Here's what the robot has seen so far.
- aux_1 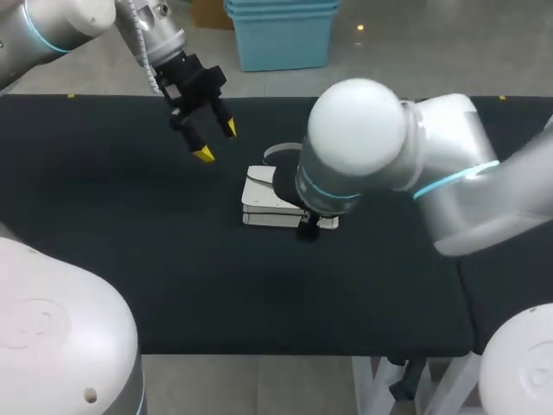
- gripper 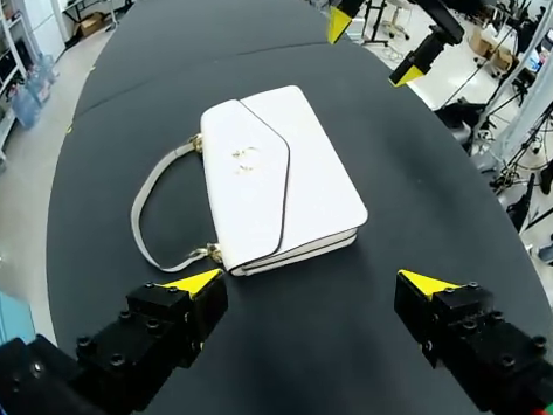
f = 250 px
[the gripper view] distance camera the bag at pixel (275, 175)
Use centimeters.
About 22.8cm from the camera.
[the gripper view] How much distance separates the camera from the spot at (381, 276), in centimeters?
About 24.2cm from the camera.
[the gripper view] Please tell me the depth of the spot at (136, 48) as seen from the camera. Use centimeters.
I'd say 49.9cm.
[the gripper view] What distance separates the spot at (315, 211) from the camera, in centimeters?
The camera is 21.5cm from the spot at (315, 211).
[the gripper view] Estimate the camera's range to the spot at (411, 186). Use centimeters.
About 29.2cm from the camera.
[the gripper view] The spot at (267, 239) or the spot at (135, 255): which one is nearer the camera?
Closer: the spot at (267, 239)
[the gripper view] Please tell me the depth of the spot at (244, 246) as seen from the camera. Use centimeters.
The camera is 20.6cm from the spot at (244, 246).
